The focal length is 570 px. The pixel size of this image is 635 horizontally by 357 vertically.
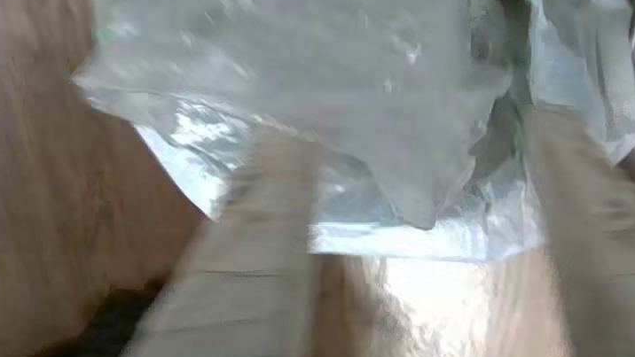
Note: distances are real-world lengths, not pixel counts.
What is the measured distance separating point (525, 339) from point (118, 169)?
1.567 ft

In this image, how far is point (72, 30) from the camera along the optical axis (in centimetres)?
54.8

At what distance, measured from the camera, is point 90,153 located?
603 millimetres

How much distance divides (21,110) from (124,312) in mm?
224

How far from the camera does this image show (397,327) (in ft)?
2.127

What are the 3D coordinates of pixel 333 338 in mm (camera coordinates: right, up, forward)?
(20, -183, 664)

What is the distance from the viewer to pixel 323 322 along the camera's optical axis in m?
0.658

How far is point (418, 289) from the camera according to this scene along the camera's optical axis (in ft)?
2.039

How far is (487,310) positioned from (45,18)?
0.532 m

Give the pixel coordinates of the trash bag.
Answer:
[341, 60]

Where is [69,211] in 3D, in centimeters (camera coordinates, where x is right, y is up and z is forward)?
(-26.0, -3.4, 63.8)

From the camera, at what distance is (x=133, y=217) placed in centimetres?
63.0

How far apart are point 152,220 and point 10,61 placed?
0.204 meters

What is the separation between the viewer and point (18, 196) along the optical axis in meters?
0.639

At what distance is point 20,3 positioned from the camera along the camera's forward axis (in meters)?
0.544
